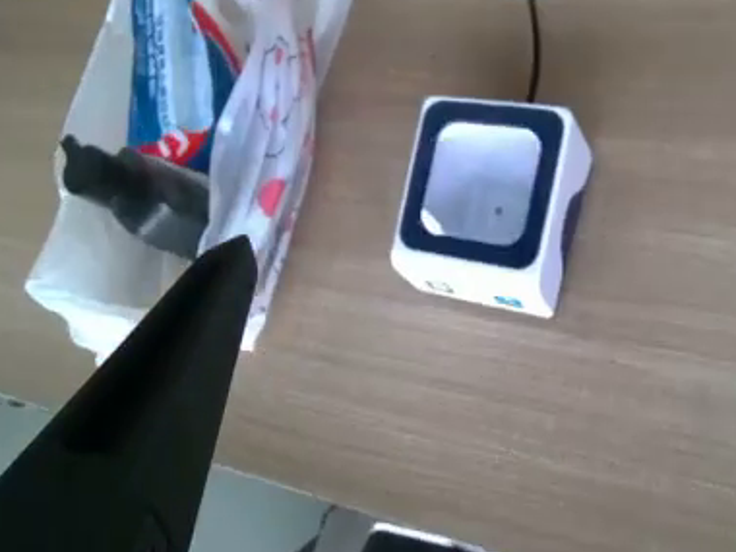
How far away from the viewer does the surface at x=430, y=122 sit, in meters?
0.378 meters

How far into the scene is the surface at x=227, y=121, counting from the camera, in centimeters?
43.4 centimeters

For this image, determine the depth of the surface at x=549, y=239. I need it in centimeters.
34.4 centimeters

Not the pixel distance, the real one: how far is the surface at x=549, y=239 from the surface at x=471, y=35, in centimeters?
19.3 centimeters

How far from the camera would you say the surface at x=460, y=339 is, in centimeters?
40.7 centimeters

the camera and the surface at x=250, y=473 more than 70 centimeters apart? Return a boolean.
false

